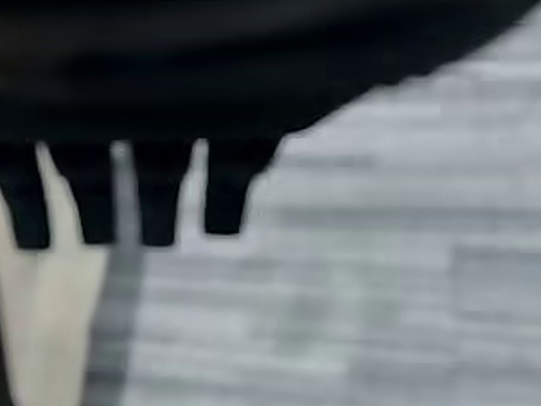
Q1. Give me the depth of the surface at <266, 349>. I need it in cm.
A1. It's 62.7 centimetres away.

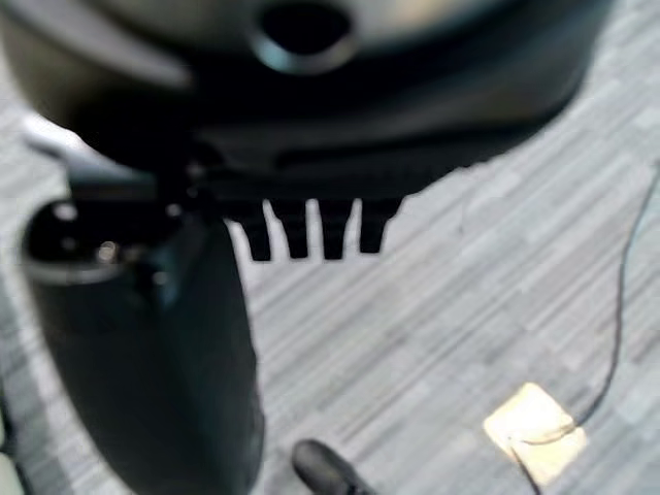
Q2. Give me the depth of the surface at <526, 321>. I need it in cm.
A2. It's 67.4 centimetres away.

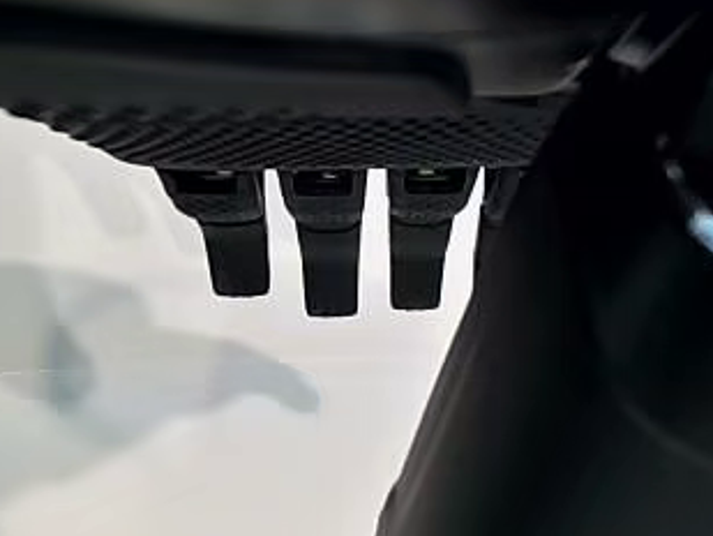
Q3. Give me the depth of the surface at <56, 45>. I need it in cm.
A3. It's 6.1 centimetres away.

